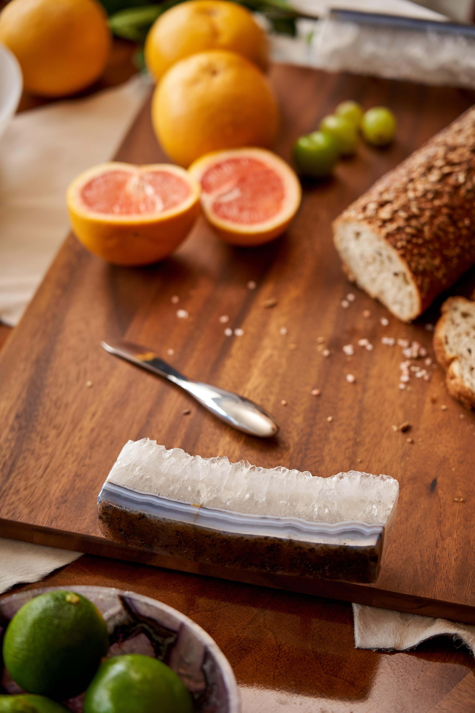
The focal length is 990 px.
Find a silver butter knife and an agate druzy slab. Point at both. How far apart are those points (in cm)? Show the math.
Silver butter knife: at (201, 392), depth ≈ 67.7 cm
Agate druzy slab: at (247, 513), depth ≈ 57.1 cm
Gap across the image ≈ 7.3 cm
Depth gap = 67.7 - 57.1 = 10.6 cm
Total distance = √(gap across the image² + depth gap²) = √(7.3² + 10.6²) = 12.9 cm
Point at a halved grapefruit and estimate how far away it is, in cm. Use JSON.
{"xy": [133, 211], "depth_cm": 73.5}
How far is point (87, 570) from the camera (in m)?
0.617
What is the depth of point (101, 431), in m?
0.669
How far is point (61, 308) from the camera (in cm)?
74.3
